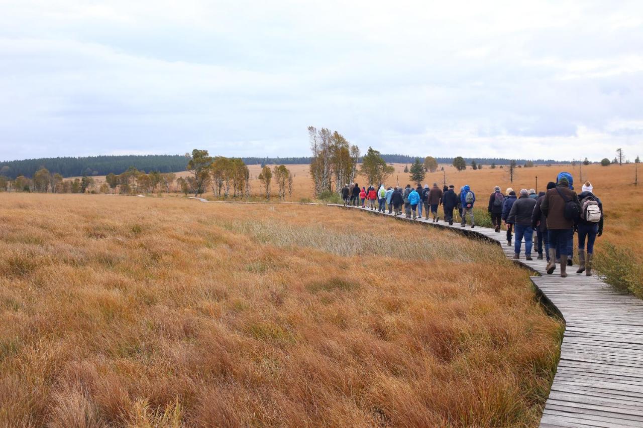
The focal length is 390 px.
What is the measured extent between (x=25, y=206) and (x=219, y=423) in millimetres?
22156

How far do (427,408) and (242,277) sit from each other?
4904mm

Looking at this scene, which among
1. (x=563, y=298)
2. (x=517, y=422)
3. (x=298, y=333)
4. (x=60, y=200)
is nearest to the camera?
(x=517, y=422)

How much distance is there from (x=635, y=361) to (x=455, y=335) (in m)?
1.61

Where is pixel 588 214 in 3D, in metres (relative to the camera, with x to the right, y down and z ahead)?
(4.57, 0.00, 6.68)

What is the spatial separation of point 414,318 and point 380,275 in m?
2.60

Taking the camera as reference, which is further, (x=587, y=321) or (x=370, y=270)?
(x=370, y=270)

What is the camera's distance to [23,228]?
37.6 feet

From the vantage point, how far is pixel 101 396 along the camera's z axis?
3.28m

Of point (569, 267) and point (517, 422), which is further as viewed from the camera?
point (569, 267)

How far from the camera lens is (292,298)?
6055mm

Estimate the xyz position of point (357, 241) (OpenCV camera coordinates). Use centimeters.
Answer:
(118, 89, 1287)

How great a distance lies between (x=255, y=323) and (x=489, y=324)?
288 cm

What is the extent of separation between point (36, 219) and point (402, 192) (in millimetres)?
17991

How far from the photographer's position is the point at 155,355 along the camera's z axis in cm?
411

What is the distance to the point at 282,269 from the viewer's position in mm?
8312

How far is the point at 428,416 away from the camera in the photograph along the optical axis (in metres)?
2.94

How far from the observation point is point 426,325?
15.4ft

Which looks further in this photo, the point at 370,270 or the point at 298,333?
the point at 370,270

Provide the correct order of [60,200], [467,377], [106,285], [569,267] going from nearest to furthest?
1. [467,377]
2. [106,285]
3. [569,267]
4. [60,200]

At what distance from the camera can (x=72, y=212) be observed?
17.0 meters

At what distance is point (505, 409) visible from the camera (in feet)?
10.1

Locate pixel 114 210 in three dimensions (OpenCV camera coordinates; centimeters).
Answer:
(-1053, -18, 1988)
